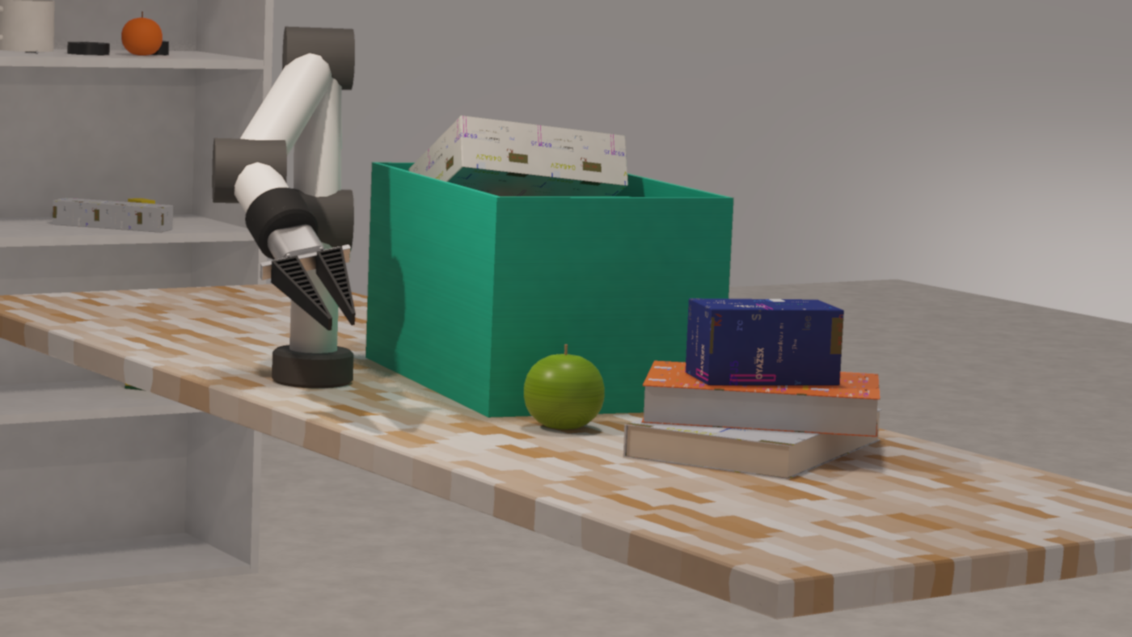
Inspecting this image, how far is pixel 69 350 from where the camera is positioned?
3051mm

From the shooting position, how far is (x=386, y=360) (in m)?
2.929

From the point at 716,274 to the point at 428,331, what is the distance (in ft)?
1.033

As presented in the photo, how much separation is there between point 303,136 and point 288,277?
283 millimetres

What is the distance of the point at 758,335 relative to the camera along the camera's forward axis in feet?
8.183

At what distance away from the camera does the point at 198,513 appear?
15.472 feet

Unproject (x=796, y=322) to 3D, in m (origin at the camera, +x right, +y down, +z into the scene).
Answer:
(0.216, 0.003, 2.502)

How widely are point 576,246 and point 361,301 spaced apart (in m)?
0.845

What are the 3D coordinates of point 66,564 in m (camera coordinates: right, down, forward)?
(-0.840, 0.414, 4.492)

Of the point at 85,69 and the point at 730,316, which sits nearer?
the point at 730,316

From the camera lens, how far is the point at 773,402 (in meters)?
2.469

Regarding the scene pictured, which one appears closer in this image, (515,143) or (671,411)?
(671,411)

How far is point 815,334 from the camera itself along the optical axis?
8.230 feet

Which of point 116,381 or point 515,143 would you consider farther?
point 116,381

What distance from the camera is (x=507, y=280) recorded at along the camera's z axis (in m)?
2.638

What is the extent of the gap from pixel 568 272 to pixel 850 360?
4645 millimetres

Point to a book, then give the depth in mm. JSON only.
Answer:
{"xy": [762, 403], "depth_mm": 2470}

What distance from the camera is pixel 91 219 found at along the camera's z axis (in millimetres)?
4414
